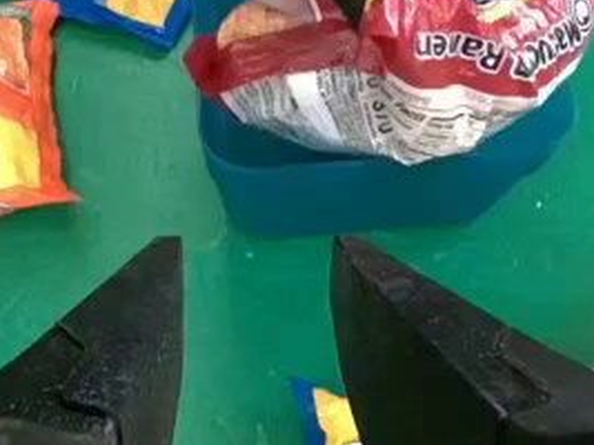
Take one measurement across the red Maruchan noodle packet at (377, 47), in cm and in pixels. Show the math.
True size: about 10.0 cm
Opposite edges: (227, 18), (559, 83)
Size in the image = sqrt((559 - 227)^2 + (83 - 18)^2) = 338 px
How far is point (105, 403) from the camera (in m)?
0.061
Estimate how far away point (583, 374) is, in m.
0.067
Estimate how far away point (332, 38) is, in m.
0.209
